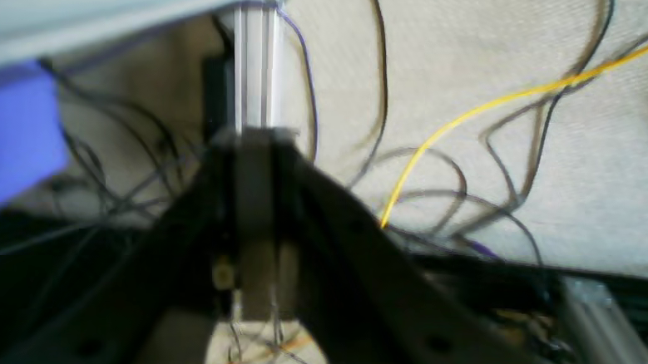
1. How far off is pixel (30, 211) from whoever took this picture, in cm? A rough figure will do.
87 cm
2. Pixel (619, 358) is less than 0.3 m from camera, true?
No
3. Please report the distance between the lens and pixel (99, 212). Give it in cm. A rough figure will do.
86 cm
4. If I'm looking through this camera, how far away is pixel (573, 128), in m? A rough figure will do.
0.70 m
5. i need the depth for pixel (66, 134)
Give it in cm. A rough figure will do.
80 cm
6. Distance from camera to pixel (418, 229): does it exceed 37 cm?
Yes
